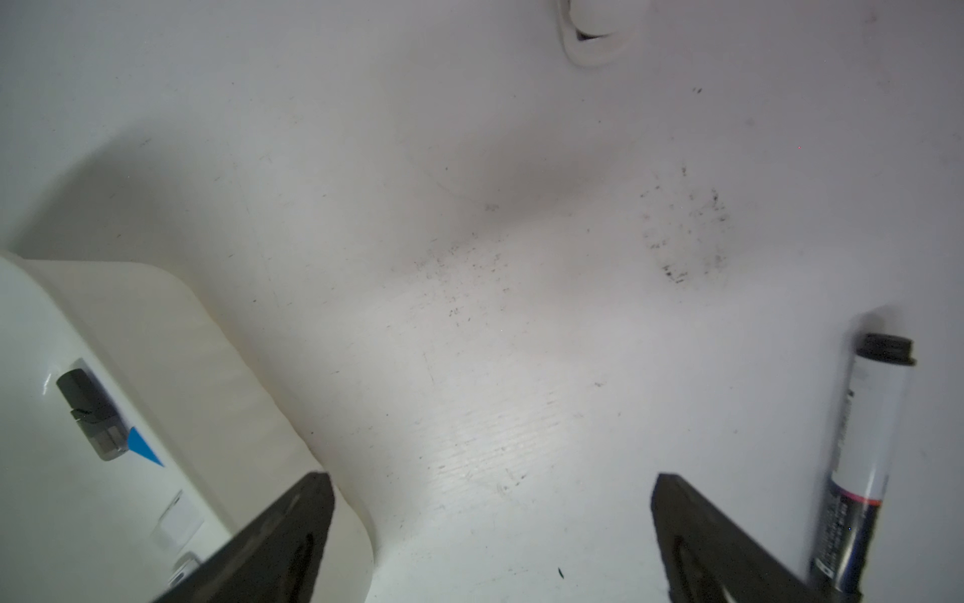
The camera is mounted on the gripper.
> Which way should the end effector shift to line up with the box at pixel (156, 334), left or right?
left
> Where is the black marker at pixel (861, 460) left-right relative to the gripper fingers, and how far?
right 16.0 centimeters
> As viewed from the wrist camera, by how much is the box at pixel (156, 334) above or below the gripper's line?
up 1.0 centimeters
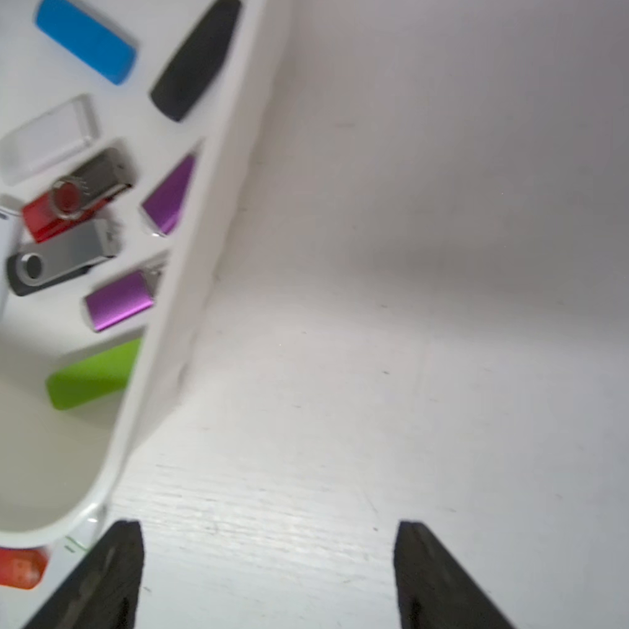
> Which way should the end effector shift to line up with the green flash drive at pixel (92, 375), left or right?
left
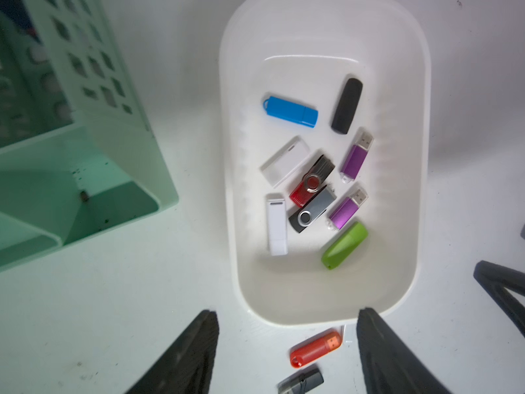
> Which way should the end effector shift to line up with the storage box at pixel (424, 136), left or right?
right
